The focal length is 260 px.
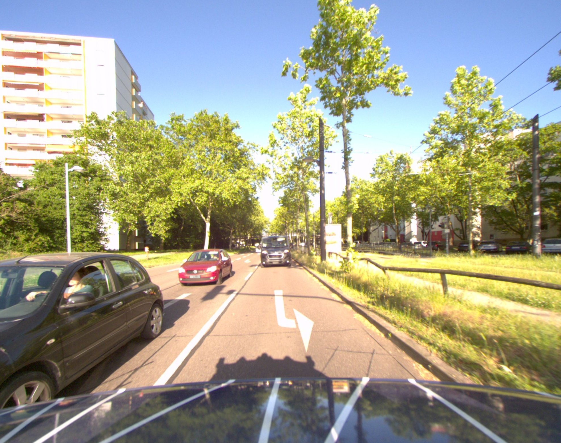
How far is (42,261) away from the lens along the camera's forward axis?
1963 centimetres

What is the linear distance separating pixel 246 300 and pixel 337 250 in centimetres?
1212

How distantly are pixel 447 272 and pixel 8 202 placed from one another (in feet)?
102

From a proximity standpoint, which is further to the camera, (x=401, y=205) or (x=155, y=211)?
(x=401, y=205)

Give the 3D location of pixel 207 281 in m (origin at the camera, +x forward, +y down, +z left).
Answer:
(9.62, 2.27, 2.77)

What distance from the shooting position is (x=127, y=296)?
150 inches

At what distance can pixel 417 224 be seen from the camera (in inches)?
2657

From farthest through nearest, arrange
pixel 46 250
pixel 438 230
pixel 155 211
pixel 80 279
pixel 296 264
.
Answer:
pixel 438 230
pixel 155 211
pixel 46 250
pixel 296 264
pixel 80 279

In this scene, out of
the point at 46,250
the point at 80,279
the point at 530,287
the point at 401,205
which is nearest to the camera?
the point at 80,279

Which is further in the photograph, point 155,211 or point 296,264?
point 155,211

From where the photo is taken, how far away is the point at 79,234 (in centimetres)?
2507

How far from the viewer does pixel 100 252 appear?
2729 cm

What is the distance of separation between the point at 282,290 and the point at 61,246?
995 inches

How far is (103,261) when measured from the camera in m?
22.8

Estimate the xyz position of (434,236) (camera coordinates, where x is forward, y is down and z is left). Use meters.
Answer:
(65.88, 3.96, -38.80)

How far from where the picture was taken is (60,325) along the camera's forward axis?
7.84 ft

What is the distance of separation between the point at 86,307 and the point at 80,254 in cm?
2764

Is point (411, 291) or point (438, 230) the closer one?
point (411, 291)

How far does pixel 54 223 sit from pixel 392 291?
29503 mm

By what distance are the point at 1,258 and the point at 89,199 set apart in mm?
10236

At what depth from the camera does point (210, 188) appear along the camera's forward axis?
3119 centimetres

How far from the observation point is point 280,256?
17225 mm

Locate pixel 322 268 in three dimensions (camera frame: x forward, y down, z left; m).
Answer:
(12.79, 2.37, -2.08)
